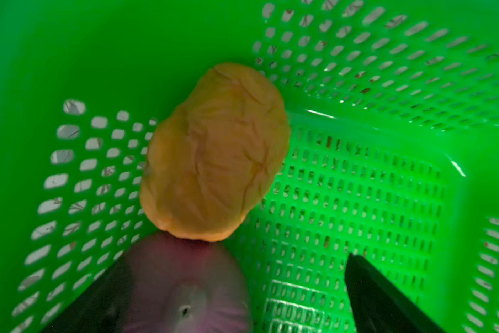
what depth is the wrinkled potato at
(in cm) About 10.2 cm
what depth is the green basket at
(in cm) About 8.2 cm
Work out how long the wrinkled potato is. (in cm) About 8.1 cm
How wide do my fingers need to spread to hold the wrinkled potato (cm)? About 5.5 cm
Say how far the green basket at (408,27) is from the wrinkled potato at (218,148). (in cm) About 8.0 cm
